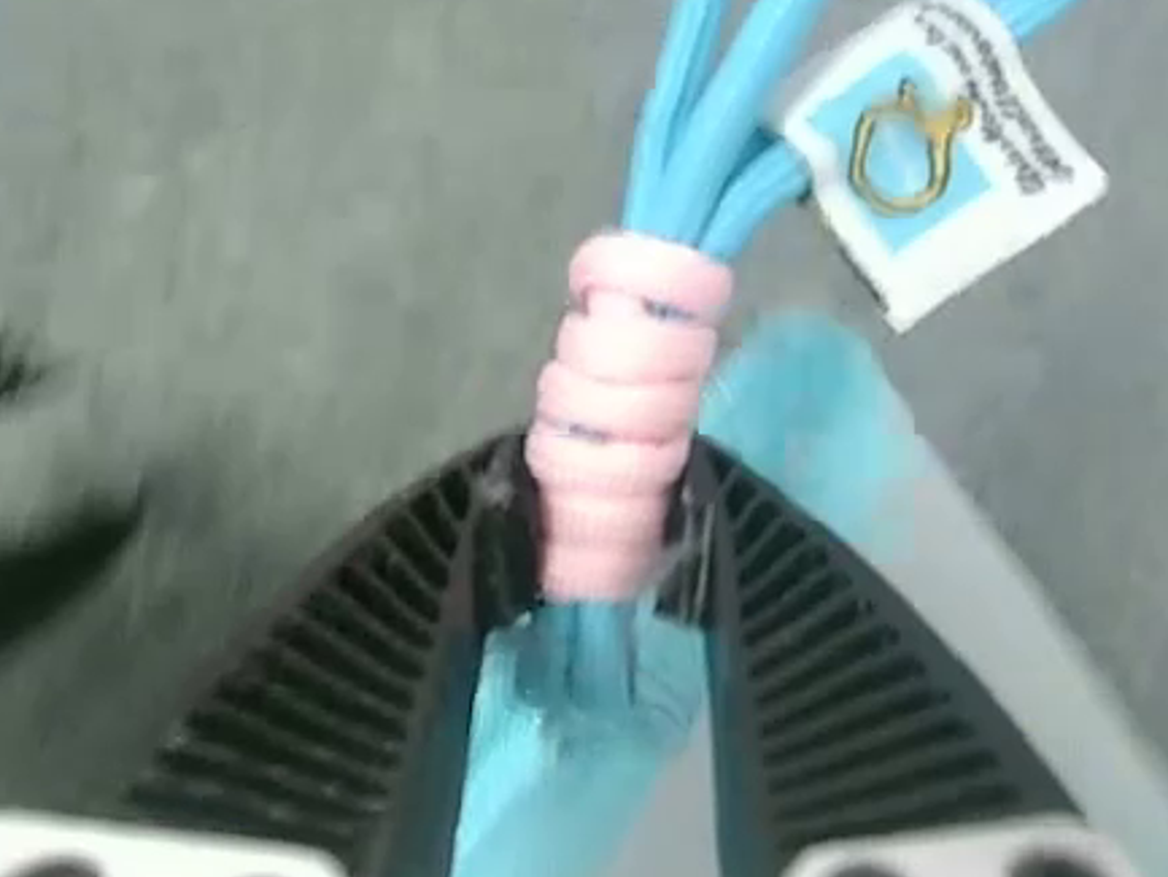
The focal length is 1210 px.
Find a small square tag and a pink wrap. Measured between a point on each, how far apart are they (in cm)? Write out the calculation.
Small square tag: at (937, 155), depth: about 12.4 cm
Pink wrap: at (616, 398), depth: about 12.2 cm
Difference across the image: about 4.1 cm
Depth difference = 12.4 - 12.2 = 0.2 cm
Total distance = sqrt(difference across the image^2 + depth difference^2) = sqrt(4.1^2 + 0.2^2) = 4.1 cm
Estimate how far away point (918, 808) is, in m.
0.08
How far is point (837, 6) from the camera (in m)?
0.39
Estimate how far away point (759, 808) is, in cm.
8.2
